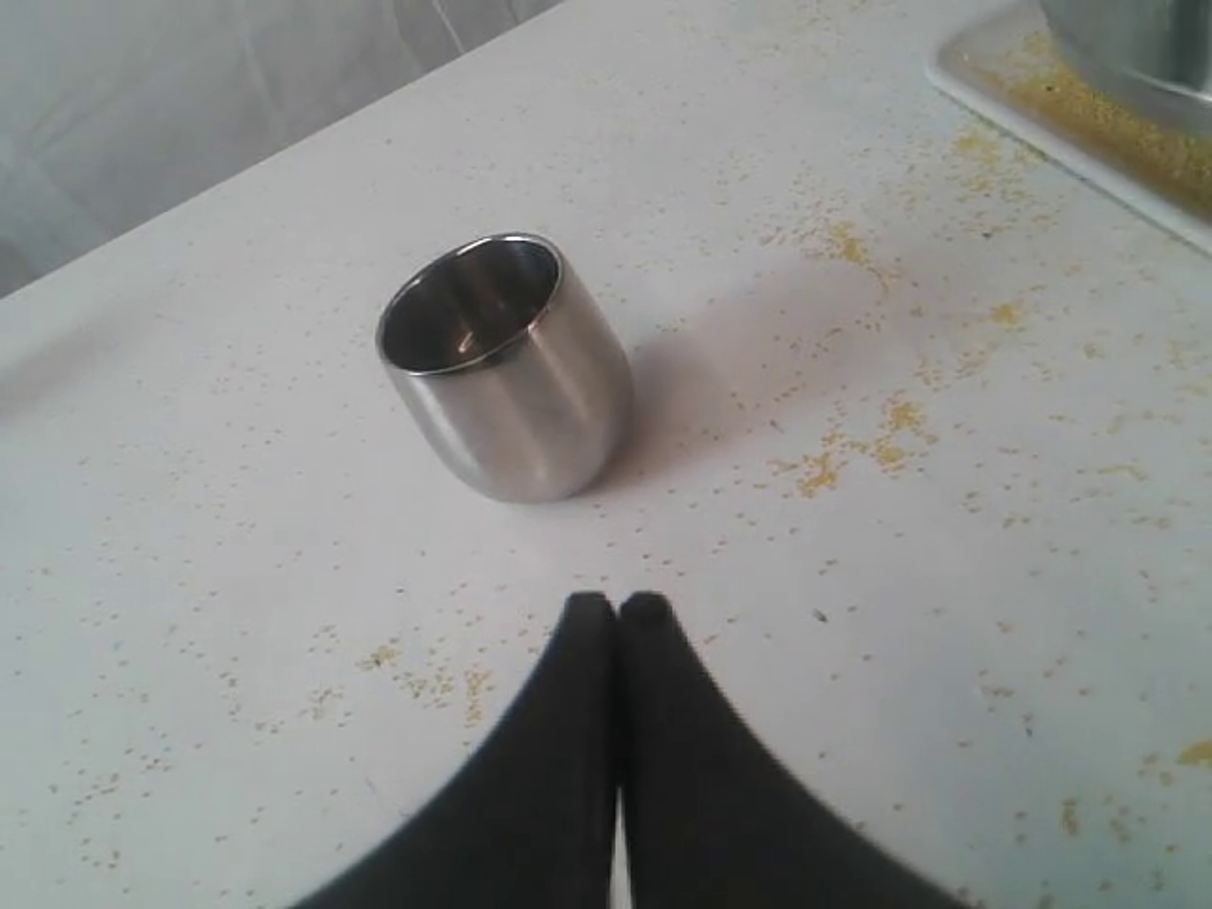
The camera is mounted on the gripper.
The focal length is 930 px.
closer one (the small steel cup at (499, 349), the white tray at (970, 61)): the small steel cup
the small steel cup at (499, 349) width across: 0.069 m
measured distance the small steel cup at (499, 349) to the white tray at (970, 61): 0.285 m
